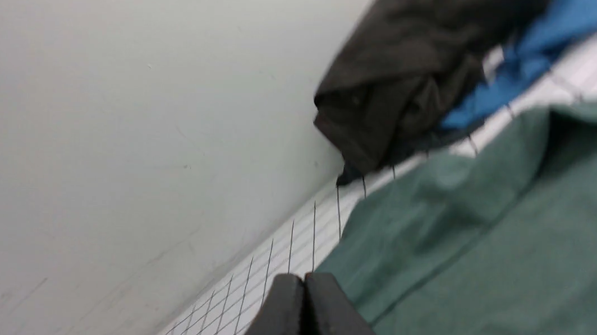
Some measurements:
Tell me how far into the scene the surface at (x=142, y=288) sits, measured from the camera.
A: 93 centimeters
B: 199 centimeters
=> A
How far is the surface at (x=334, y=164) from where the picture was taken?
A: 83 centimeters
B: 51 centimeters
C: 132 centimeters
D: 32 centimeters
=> A
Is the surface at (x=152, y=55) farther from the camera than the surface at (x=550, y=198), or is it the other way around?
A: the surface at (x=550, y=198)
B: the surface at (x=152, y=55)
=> B
